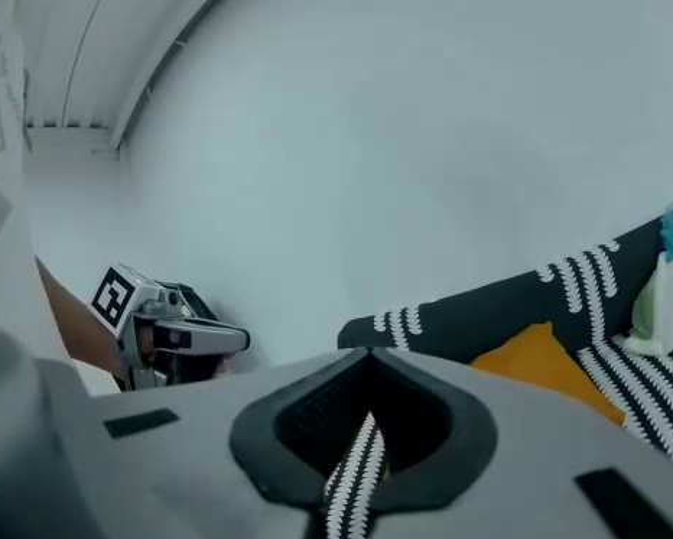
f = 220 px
whats closer to the camera point (279, 357) or point (465, 340) Answer: point (465, 340)
Please identify which of point (569, 308) and point (334, 114) is nearest the camera. Answer: Pretty sure it's point (569, 308).
Which would the camera see as farther away: point (321, 330) or point (438, 177)? Answer: Point (321, 330) lies farther out.
What distance is point (477, 344) from the camera at? Answer: It's roughly 24.1in from the lens.
Between point (321, 330) and point (334, 114), how far is it? Answer: It comes to 35.6in.
